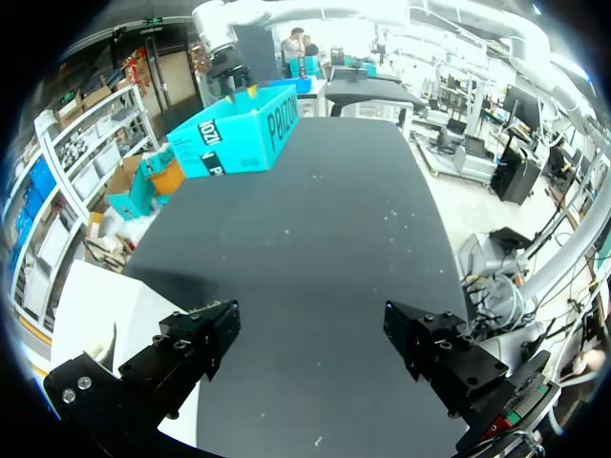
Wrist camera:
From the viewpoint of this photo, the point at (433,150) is 1.816 m away.
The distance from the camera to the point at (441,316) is 0.078 m.
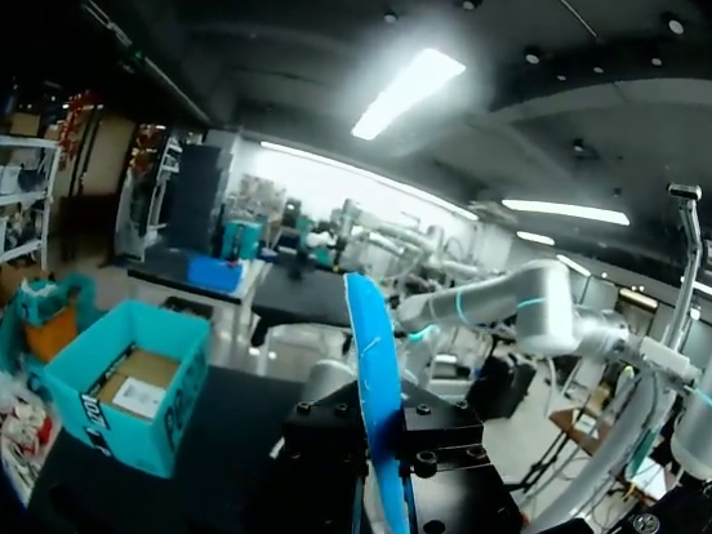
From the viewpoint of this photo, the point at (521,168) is 3.980 m away.
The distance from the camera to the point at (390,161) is 5.840 m.
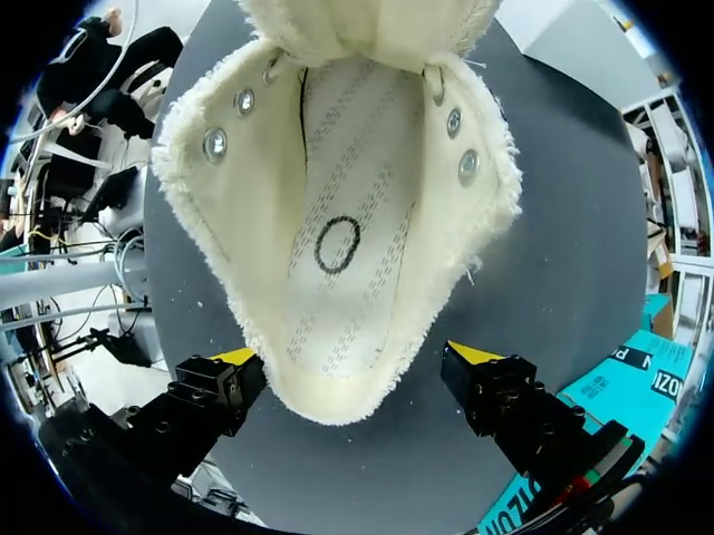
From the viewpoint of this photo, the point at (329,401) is 0.114 m away.
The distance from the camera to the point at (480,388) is 0.069 m.
